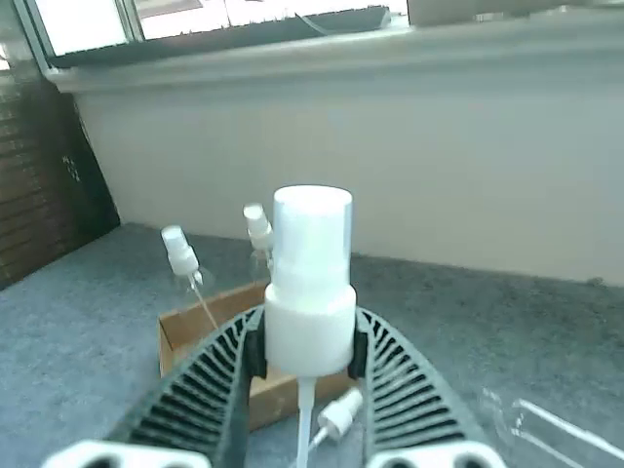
Query: Point column 114, row 239 — depth (metres)?
Result: about 0.736 meters
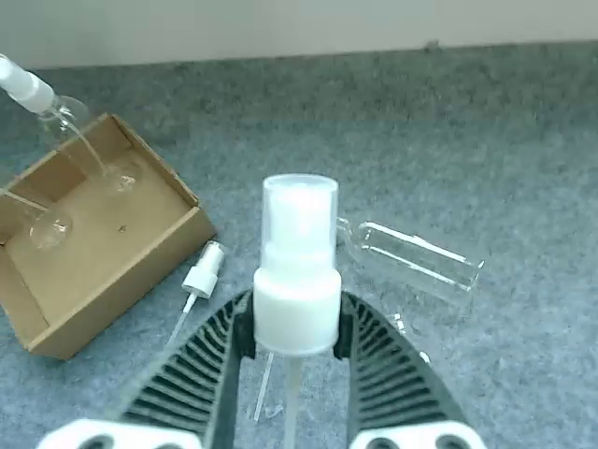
Query: Point column 488, row 105 — depth (metres)?
Result: about 0.364 meters
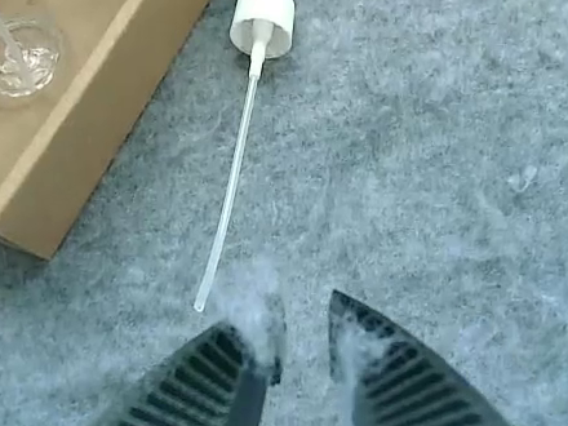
Query: Point column 41, row 91 — depth (metres)?
Result: about 0.230 meters
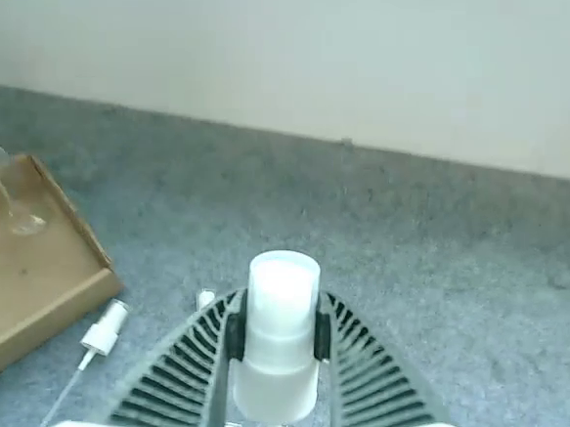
Query: Point column 201, row 166 — depth (metres)?
Result: about 0.462 meters
